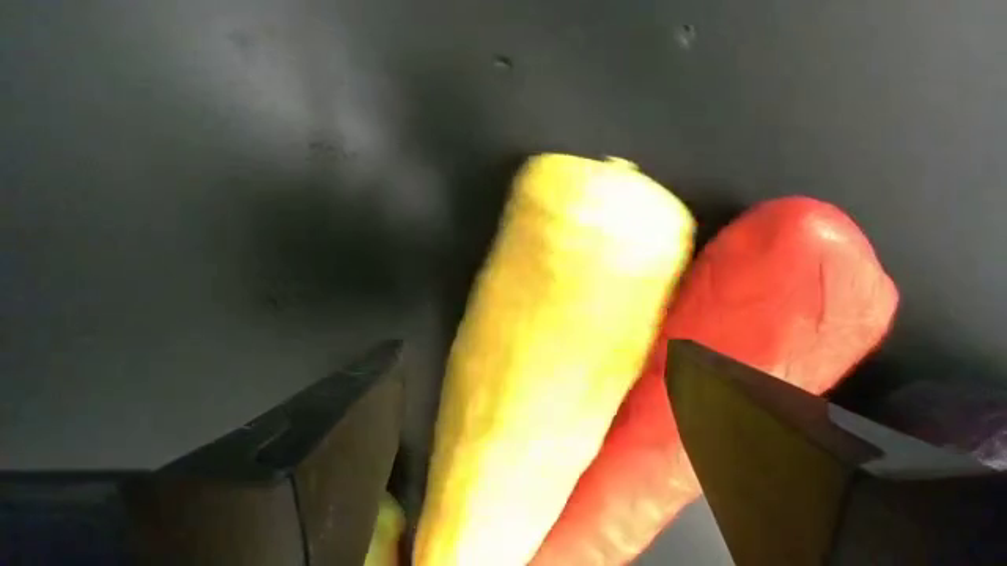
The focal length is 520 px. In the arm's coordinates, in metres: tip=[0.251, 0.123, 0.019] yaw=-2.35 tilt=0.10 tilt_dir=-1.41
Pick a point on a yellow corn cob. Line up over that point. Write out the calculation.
Yellow corn cob: at (592, 246)
Going straight down, the gripper lands at: (550, 366)
Gap right in the picture ≈ 0.007 m
Gap up in the picture ≈ 0.027 m
Picture right, in the arm's axes = (cos(yaw), sin(yaw)) = (cos(-2.35), sin(-2.35)) = (-0.703, -0.711)
Picture up, in the arm's axes = (-sin(yaw), cos(yaw)) = (0.711, -0.703)
Move = gap right × picture right + gap up × picture up = 0.007 × (-0.703, -0.711) + 0.027 × (0.711, -0.703) = (0.014, -0.024) m
New position = tip + move = (0.251, 0.123) + (0.014, -0.024) = (0.265, 0.099) m
Length of the move = √(0.014² + (-0.024)²) = 0.028 m
Lined up before moving (within 0.02 m)? 0.028 ≥ 0.02, so no
